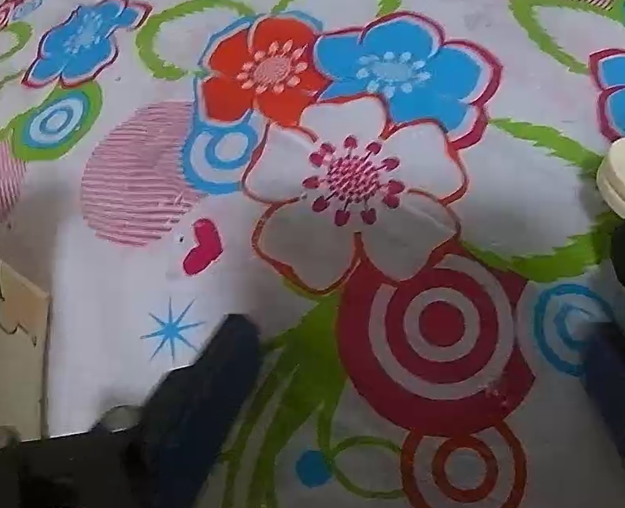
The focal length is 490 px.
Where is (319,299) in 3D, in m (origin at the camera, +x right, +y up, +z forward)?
(0.002, -0.012, 0.131)

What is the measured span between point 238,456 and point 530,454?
71mm

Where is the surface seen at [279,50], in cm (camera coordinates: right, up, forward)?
(-1.6, 8.2, 18.7)

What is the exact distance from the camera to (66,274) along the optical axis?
150 mm

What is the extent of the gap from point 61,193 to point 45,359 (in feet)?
0.213

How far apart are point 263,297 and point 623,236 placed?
0.316 feet

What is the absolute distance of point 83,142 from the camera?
180 mm

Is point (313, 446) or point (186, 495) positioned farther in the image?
point (313, 446)

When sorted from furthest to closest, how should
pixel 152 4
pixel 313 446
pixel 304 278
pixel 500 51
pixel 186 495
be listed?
pixel 152 4, pixel 500 51, pixel 304 278, pixel 313 446, pixel 186 495

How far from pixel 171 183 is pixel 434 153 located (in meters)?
0.088

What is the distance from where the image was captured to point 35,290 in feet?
0.453

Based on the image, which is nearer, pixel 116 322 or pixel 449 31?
pixel 116 322

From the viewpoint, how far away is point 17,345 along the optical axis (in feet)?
0.398

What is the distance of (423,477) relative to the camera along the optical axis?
0.104 metres

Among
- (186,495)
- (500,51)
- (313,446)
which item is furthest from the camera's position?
(500,51)

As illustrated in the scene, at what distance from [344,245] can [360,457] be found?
59 mm

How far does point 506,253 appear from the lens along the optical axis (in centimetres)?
12.7

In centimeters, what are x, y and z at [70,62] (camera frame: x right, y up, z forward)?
(-13.0, 9.1, 21.4)

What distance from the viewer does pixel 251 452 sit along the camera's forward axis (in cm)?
11.4

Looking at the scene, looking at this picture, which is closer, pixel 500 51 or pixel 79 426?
pixel 79 426

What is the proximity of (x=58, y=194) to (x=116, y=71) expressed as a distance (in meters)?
0.068

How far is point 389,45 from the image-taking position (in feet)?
0.580

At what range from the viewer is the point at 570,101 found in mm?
149
